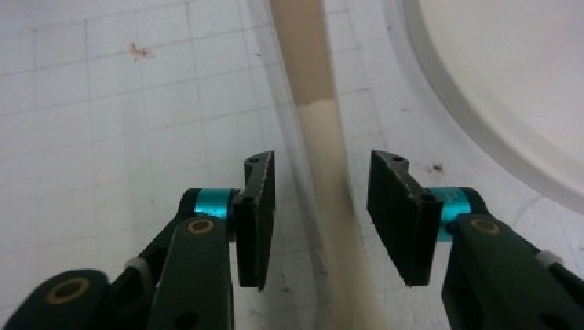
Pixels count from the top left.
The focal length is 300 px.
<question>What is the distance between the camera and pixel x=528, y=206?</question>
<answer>The range from the camera to pixel x=528, y=206 is 0.114 meters.</answer>
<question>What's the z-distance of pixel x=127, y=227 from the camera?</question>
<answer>Pixel x=127, y=227 is at a depth of 0.117 meters.</answer>
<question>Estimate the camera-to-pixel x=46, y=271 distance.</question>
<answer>The distance between the lens and pixel x=46, y=271 is 0.114 meters.</answer>
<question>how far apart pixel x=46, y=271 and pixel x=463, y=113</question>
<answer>The actual distance between pixel x=46, y=271 and pixel x=463, y=113 is close to 0.174 meters.</answer>
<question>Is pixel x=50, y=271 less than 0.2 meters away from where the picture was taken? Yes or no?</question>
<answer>Yes.</answer>
